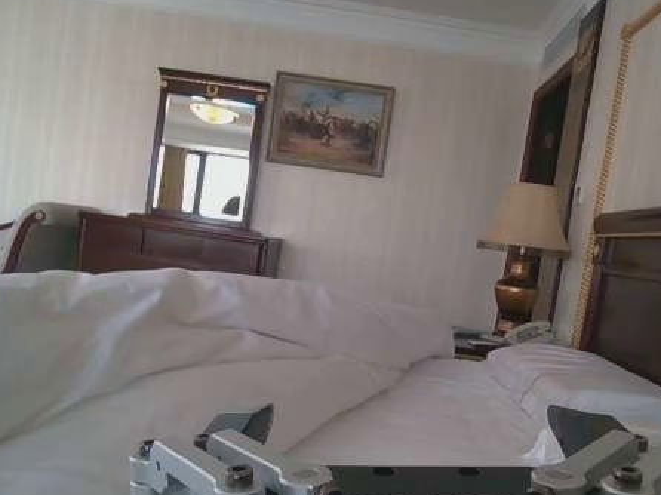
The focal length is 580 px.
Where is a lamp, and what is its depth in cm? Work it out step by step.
Location: (525, 223)
Endpoints: (513, 185), (534, 303)
Size in pixels = sqrt((534 - 513)^2 + (303 - 185)^2) = 120 px
Physical size ≈ 54.4 cm
Depth = focal length * physical size / size in pixels = 580 * 54.4 / 120 = 262.9 cm
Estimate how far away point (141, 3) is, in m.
3.768
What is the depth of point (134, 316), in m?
0.801
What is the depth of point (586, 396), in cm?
136.4
